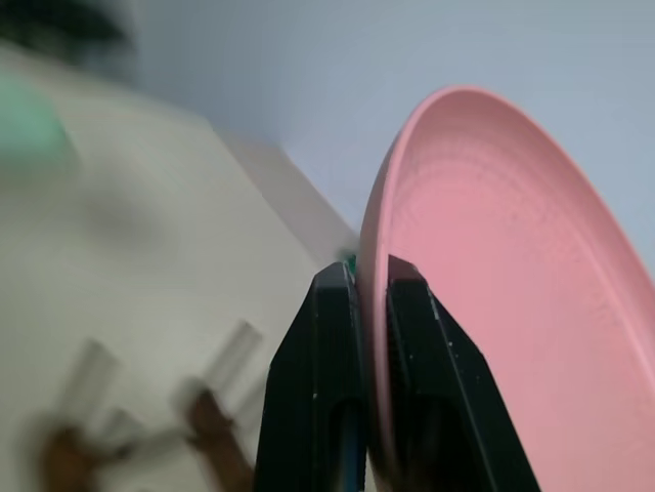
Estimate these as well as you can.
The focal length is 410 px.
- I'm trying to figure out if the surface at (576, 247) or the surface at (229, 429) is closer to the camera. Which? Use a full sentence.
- Of the surface at (576, 247) and the surface at (229, 429), the camera is closer to the surface at (576, 247).
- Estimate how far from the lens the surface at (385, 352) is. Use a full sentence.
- Measured from the camera, the surface at (385, 352) is 2.8 in away.
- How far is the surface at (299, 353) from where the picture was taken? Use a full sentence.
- From the viewpoint of this photo, the surface at (299, 353) is 2.6 in away.
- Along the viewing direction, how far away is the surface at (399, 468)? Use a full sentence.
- The surface at (399, 468) lies at roughly 2.6 in from the camera.
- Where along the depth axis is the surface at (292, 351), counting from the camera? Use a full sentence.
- From where the picture was taken, the surface at (292, 351) is about 2.6 in away.
